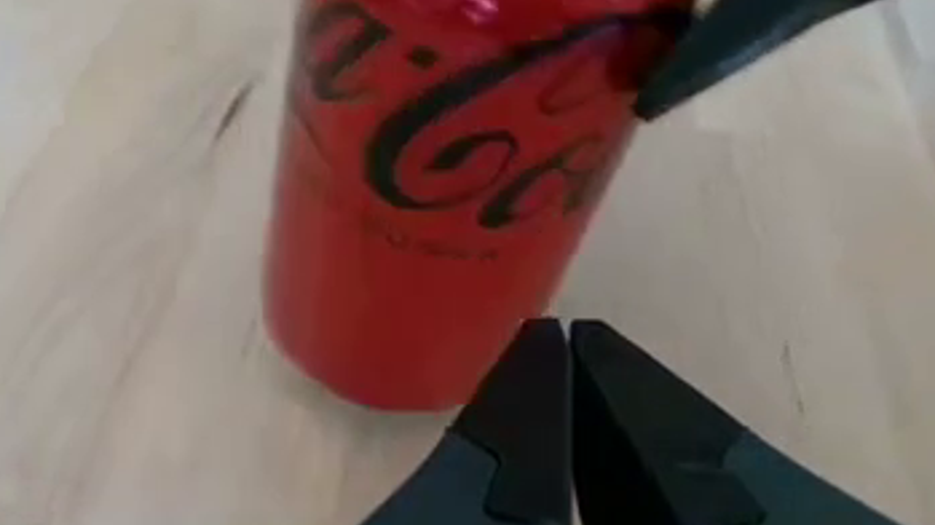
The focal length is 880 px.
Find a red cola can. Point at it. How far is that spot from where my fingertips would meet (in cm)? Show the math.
Where the fingertips would meet: pixel (561, 369), depth ≈ 10.9 cm
Red cola can: pixel (475, 103), depth ≈ 12.5 cm
Ahead = object depth - fingertip depth = 12.5 - 10.9 = 1.6 cm
Right of the fingertips ≈ -1.1 cm
Down from the fingertips ≈ -3.5 cm
Distance = sqrt(ahead^2 + right^2 + down^2) = sqrt(1.6^2 + (-1.1)^2 + (-3.5)^2) = 4.0 cm
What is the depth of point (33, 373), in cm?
18.5
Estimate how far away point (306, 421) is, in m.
0.19
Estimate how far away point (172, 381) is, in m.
0.19
